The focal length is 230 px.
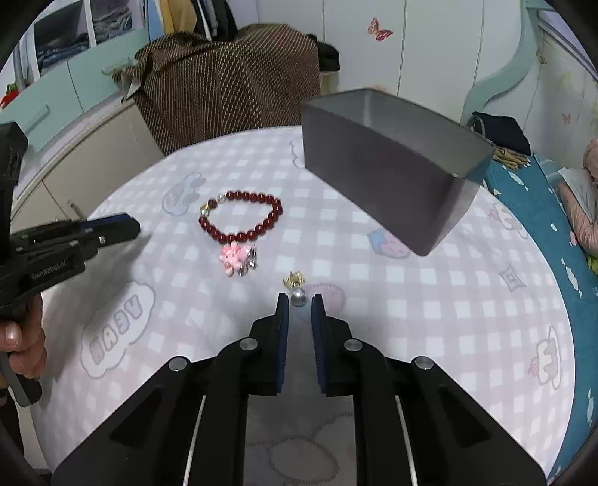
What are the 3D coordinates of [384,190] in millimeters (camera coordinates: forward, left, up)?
(145, -57, 35)

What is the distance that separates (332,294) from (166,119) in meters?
0.834

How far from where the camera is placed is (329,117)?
15.0cm

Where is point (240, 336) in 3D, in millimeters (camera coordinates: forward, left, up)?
(123, 33, -53)

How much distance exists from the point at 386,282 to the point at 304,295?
0.052m

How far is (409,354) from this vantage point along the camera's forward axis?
10.6 centimetres

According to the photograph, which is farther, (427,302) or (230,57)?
(230,57)

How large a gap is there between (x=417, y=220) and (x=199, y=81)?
65.1cm

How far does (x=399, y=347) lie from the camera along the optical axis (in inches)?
4.34

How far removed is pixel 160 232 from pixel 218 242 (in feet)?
0.214

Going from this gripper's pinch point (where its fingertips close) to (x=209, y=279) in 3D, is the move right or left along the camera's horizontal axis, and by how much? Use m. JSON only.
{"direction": "left", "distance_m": 0.062}

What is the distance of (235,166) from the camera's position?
23.3 centimetres

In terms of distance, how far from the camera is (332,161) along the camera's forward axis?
17.6 centimetres

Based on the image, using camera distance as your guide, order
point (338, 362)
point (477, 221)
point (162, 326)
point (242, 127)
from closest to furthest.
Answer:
point (338, 362) < point (162, 326) < point (477, 221) < point (242, 127)

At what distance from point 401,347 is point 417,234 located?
0.073m

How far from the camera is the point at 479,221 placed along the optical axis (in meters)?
0.161

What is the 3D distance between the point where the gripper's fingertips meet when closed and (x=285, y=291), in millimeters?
15

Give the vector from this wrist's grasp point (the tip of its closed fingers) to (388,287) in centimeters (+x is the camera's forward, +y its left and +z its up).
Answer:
(0.5, -5.5, 0.9)

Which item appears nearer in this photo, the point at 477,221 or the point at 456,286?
the point at 456,286

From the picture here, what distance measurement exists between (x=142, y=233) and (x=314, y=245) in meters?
0.161

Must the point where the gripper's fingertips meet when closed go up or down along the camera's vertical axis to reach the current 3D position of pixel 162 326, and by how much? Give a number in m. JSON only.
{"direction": "down", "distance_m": 0.019}

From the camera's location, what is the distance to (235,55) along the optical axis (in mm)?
404

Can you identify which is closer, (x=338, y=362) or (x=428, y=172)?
(x=338, y=362)

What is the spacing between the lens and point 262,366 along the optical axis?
0.064 metres

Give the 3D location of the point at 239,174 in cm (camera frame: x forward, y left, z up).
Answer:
(22.3, 6.1, 7.1)

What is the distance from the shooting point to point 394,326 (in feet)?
0.387

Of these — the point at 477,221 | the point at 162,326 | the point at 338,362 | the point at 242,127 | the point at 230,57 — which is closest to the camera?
the point at 338,362
